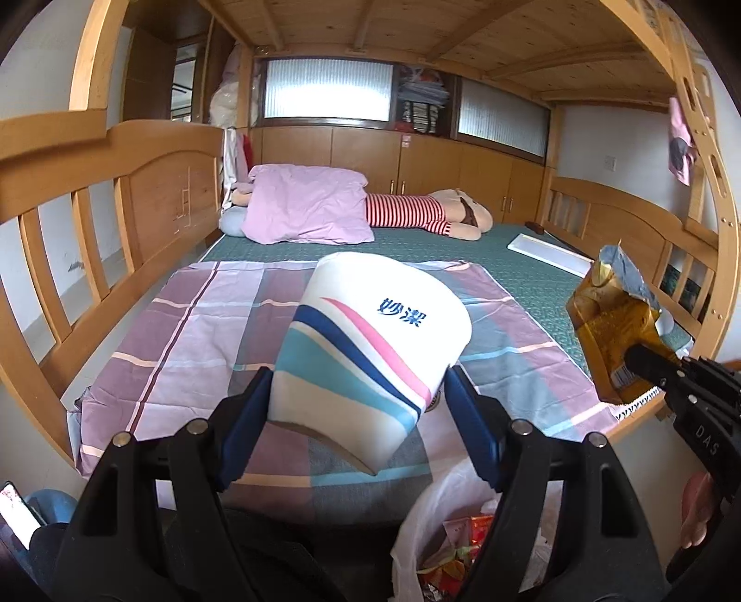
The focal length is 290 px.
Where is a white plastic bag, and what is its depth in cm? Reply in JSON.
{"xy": [443, 515], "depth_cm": 28.0}
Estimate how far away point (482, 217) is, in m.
1.289
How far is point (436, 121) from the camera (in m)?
1.499
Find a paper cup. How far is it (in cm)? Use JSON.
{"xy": [366, 352], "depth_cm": 10.1}
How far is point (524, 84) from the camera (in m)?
1.162
